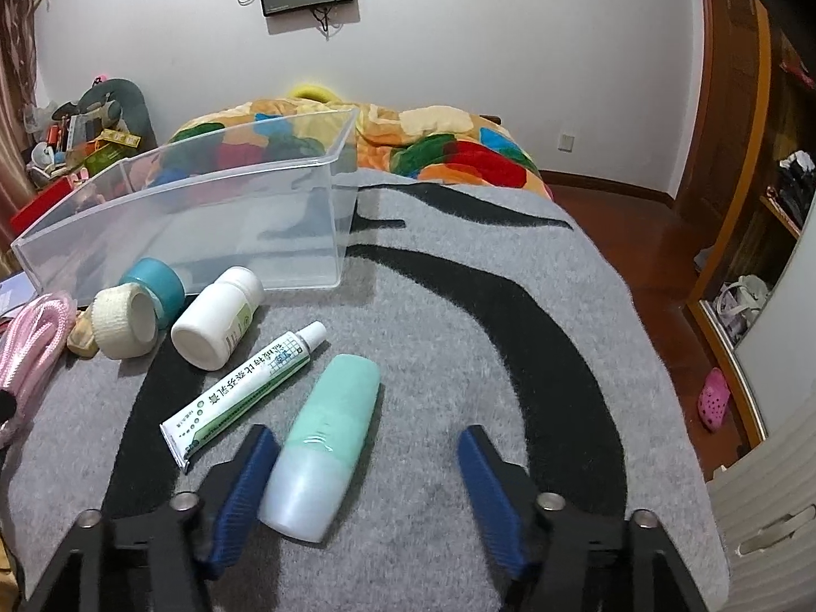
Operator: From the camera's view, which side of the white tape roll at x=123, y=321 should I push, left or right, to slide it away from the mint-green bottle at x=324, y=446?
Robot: Right.
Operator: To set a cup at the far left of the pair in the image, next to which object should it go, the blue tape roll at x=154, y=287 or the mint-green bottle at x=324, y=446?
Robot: The blue tape roll.
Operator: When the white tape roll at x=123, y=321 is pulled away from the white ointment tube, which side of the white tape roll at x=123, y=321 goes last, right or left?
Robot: Right.
